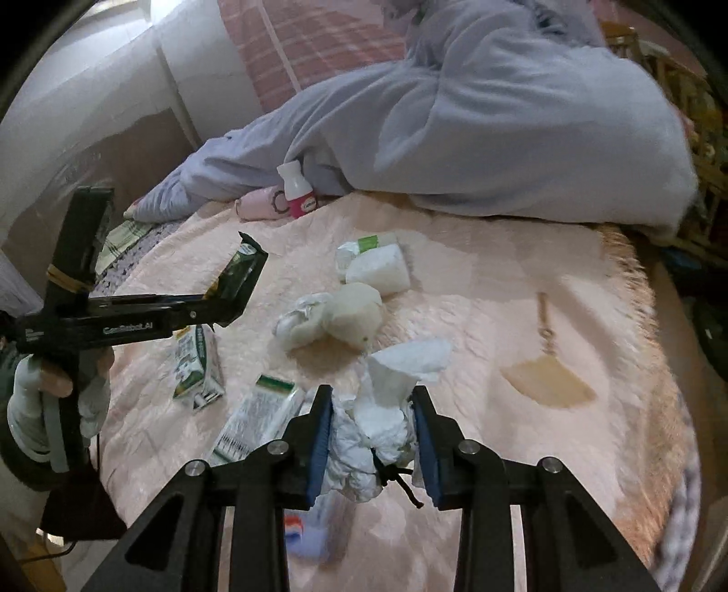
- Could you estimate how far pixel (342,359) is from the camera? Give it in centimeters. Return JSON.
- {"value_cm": 24.9}
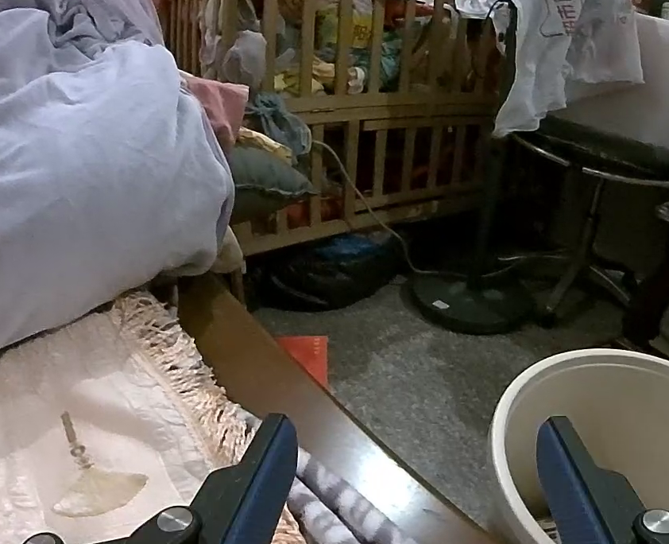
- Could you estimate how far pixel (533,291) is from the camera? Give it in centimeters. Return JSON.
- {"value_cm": 130.5}
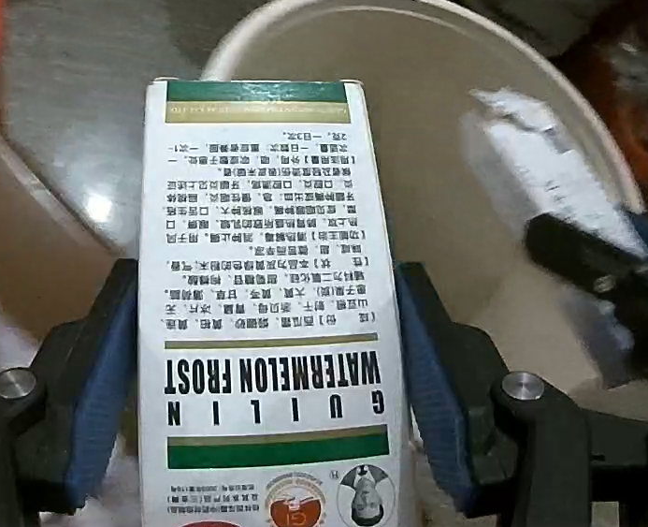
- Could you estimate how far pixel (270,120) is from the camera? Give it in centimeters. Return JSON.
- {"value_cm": 12.3}
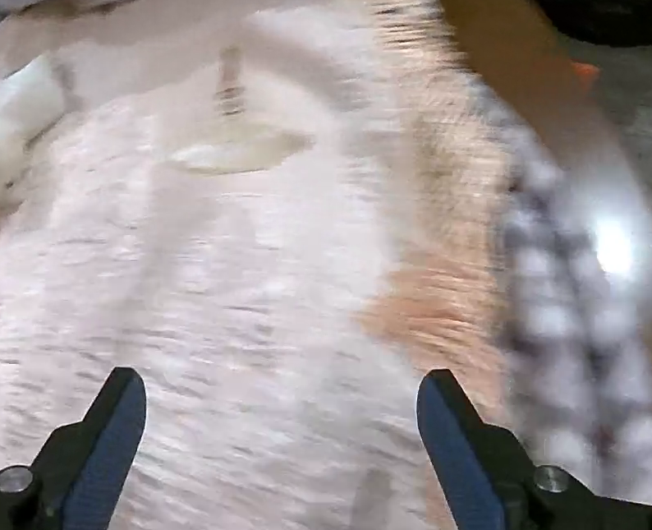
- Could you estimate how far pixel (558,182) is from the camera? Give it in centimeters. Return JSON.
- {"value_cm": 16.9}
